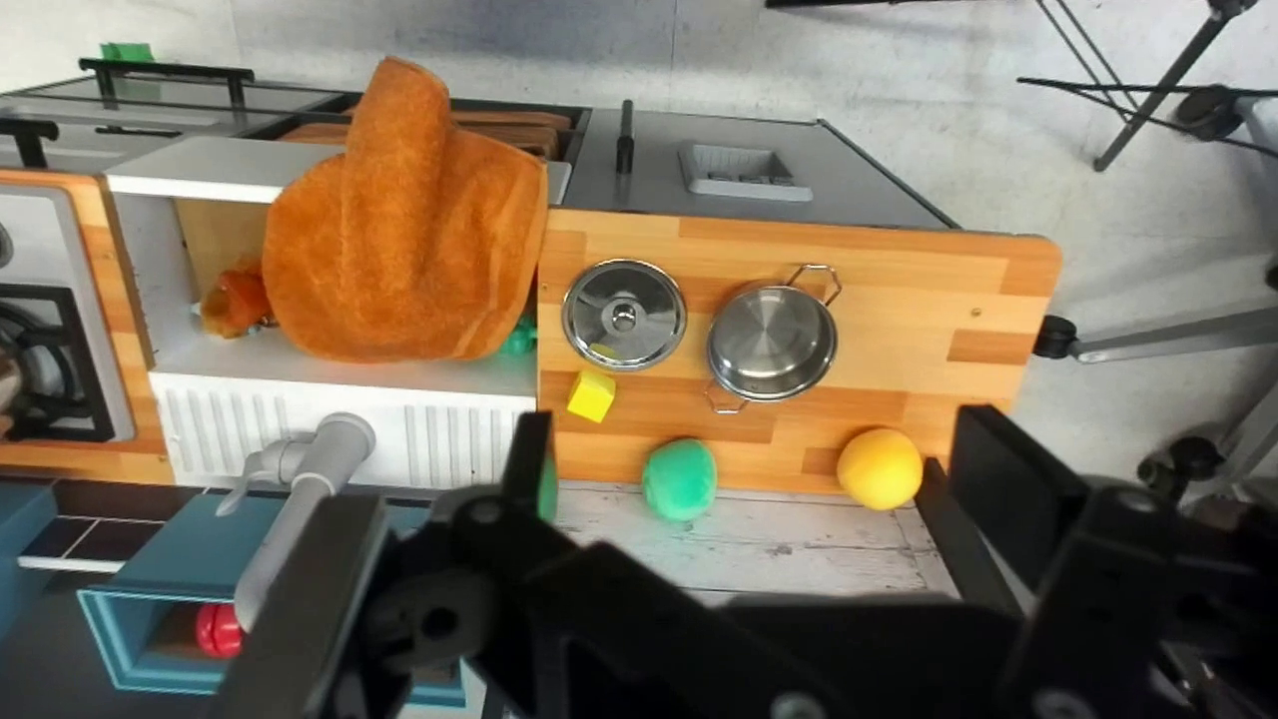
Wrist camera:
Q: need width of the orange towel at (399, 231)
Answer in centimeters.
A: That'd be about 19.2 centimeters.
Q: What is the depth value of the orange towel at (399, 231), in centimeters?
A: Maybe 51.9 centimeters.
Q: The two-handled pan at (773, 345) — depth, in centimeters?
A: Looks like 57.9 centimeters.
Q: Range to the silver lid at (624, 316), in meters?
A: 0.579 meters from the camera.
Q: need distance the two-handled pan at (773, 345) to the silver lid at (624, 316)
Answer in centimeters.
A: About 12.0 centimeters apart.
